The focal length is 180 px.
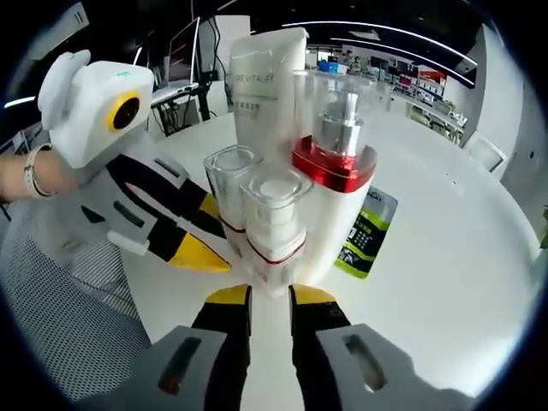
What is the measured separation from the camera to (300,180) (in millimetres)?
78

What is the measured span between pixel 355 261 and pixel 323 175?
0.137 meters

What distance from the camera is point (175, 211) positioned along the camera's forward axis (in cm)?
13.7

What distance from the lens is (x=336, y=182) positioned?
73 millimetres

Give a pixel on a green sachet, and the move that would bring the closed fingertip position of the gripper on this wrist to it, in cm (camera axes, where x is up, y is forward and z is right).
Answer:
(366,231), offset (2.4, 6.7, 10.3)

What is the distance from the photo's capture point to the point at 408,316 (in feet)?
0.382

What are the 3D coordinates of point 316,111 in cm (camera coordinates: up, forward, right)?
(4.1, 6.9, 1.9)

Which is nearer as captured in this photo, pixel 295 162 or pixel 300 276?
pixel 295 162

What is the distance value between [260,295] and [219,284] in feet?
0.138

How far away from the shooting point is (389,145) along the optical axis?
0.372 metres

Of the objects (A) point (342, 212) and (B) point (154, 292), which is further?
(B) point (154, 292)

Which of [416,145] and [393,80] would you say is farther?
[393,80]

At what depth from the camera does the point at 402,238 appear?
186mm

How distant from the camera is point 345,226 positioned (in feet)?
0.314

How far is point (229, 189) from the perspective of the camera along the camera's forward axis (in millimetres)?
86

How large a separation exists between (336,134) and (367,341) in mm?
80

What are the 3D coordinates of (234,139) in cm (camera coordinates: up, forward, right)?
(14.9, 38.7, -8.6)

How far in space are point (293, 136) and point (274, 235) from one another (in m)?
0.052
